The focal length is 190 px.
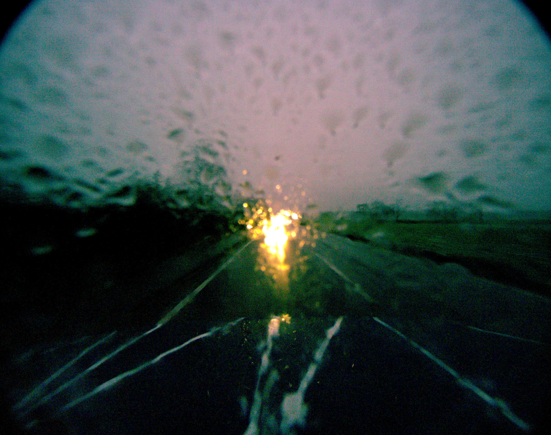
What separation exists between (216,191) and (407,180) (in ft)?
95.1

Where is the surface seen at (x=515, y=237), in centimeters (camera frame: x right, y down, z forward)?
(3202, 246, 2597)

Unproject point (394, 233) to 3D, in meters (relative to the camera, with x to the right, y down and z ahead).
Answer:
(18.68, 2.28, 30.74)

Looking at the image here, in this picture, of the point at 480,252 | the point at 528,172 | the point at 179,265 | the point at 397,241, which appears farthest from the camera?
the point at 397,241

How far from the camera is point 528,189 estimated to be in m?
1.49

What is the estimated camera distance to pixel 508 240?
23117mm

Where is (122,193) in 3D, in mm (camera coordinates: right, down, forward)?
(-7074, -1195, 8881)

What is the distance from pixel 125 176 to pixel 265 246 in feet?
143

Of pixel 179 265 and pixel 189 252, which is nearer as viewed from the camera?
pixel 179 265

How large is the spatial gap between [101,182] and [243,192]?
5129 cm

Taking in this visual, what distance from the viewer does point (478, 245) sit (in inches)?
740

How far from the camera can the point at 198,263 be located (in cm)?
821

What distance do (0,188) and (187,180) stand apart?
74.1 feet

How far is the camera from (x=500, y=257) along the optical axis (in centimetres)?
1318

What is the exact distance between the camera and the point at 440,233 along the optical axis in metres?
31.2

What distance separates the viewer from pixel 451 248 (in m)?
16.8

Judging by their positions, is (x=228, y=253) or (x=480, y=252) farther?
(x=480, y=252)

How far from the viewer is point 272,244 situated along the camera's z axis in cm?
1179

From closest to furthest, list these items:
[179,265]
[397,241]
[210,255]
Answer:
1. [179,265]
2. [210,255]
3. [397,241]

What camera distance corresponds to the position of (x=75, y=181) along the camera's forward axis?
88.0 ft

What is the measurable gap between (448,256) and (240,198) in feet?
174

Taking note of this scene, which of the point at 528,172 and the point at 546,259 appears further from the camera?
the point at 546,259

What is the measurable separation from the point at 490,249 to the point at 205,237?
24.8 metres
